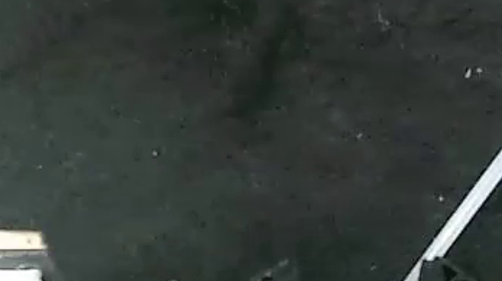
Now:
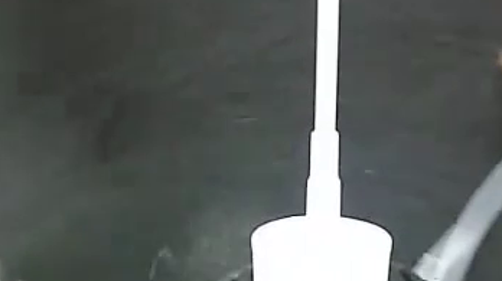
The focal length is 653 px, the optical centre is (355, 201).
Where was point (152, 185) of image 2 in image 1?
[335, 177]
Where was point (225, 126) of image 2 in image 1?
[482, 88]
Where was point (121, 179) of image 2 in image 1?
[283, 160]
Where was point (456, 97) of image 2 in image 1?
out of view
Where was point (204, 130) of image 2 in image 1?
[441, 91]
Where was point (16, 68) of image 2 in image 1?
out of view
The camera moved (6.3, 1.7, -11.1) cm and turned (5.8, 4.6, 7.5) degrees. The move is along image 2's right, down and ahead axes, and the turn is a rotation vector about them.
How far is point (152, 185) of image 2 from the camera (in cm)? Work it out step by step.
Match in image 1: (335, 177)
Lens distortion: small
Corrected for the turn = (335, 177) rotated by (-5.8, -4.6, -7.5) degrees = (284, 249)
Disparity in x = 284 - 152 = 132 px
Pixels from centre = 284 - 355 = -71 px
Depth = (focal length * move right - pixels from centre * move ahead) / disparity = (653 * 6.3 - (-71) * (-11.1)) / 132 = (4113.9 - 788.1) / 132 = 3325.8 / 132 = 25.2 cm
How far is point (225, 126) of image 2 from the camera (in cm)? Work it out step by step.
Match in image 1: (482, 88)
Lens distortion: small
Corrected for the turn = (482, 88) rotated by (-5.8, -4.6, -7.5) degrees = (416, 144)
Disparity in x = 416 - 225 = 191 px
Pixels from centre = 416 - 355 = 61 px
Depth = (focal length * move right - pixels from centre * move ahead) / disparity = (653 * 6.3 - 61 * (-11.1)) / 191 = (4113.9 - (-677.1)) / 191 = 4791 / 191 = 25.1 cm
